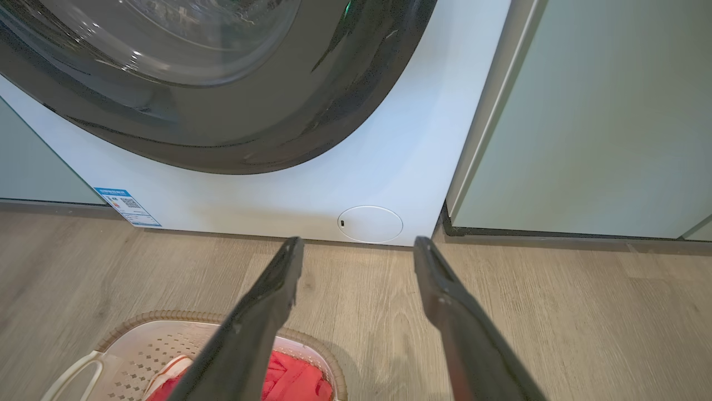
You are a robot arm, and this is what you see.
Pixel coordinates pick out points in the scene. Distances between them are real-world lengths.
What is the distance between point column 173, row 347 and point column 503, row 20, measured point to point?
approx. 20.7 inches
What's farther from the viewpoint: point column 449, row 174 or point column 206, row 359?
point column 449, row 174
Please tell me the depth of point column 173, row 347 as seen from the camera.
approx. 14.2 inches
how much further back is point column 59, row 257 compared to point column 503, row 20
approx. 12.9 inches
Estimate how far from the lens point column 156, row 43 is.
approx. 10.9 inches
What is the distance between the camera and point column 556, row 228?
approx. 18.2 inches
